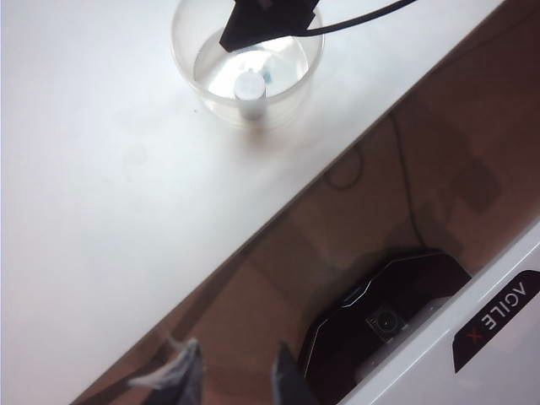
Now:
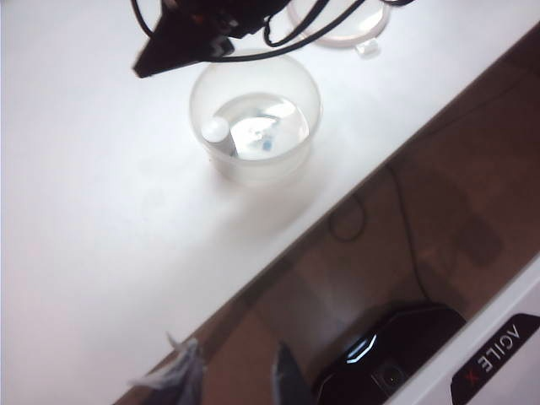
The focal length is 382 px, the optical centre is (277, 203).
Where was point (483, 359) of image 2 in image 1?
[486, 317]
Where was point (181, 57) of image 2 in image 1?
moved
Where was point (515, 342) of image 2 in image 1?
[521, 300]
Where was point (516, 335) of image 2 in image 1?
[523, 292]
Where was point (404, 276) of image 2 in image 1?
[400, 222]
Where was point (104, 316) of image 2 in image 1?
[90, 283]
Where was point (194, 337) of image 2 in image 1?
[188, 301]
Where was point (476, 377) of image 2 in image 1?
[479, 335]
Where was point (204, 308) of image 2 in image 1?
[197, 272]
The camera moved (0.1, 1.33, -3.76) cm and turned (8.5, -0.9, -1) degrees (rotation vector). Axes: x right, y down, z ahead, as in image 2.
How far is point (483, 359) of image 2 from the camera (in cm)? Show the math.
Match in image 1: (486, 317)
Lens distortion: small
Corrected for the turn = (486, 317) rotated by (-8.5, 0.9, 1) degrees = (504, 388)
Parallax in y = 388 − 359 = 29 px
Pixels from centre = 388 − 203 = 185 px
Depth = (focal length × move down − pixels from centre × move ahead) ÷ parallax = (382 × 1.33 − 185 × (-3.76)) ÷ 29 = (508.06 − (-695.6)) ÷ 29 = 1203.66 ÷ 29 = 41.5 cm
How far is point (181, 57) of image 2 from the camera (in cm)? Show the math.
Match in image 1: it moved, so can't triangulate
Depth by eye ≈ 31.6 cm
